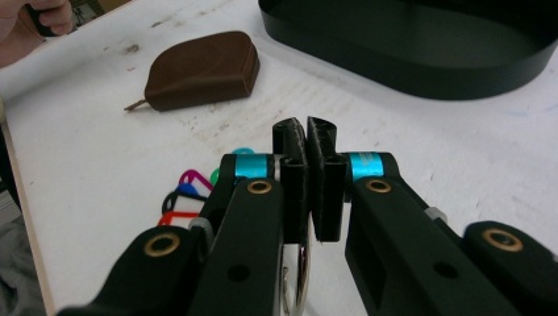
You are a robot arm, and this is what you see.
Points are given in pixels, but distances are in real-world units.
Operator: Determine the distance from the spot at pixel (34, 91) to the spot at pixel (525, 75).
Robot: about 52.0 cm
Operator: Work out how far the spot at pixel (377, 57) is from the spot at pixel (384, 271).
Robot: about 20.1 cm
Operator: From where this photo was taken, how far away is the spot at pixel (384, 271)?
Robot: about 6.5 cm
Operator: how far away is the spot at pixel (46, 196) from the camera in this shot
Robot: about 24.1 cm
Operator: Which is nearest the camera out of the spot at pixel (377, 57) and the spot at pixel (101, 152)?
Robot: the spot at pixel (377, 57)
Operator: Estimate depth: the spot at pixel (367, 20).
Robot: about 31.1 cm
Operator: Report the depth value at the spot at pixel (34, 91).
Robot: about 36.9 cm
